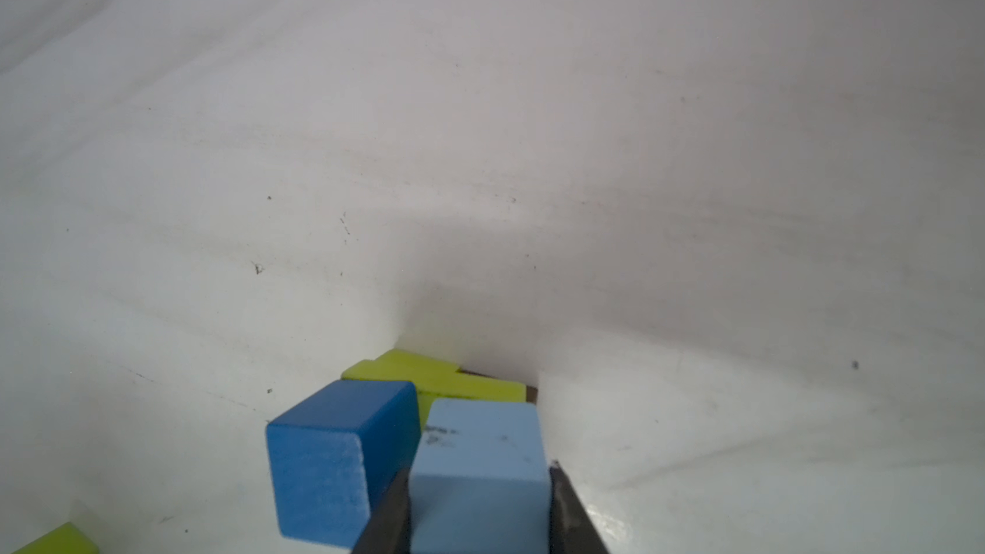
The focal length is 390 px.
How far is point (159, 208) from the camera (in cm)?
18.8
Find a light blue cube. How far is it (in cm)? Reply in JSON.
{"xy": [479, 485], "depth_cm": 8.0}
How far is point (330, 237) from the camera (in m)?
0.161
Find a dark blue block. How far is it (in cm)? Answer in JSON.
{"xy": [344, 439], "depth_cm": 9.5}
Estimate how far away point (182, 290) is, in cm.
18.9
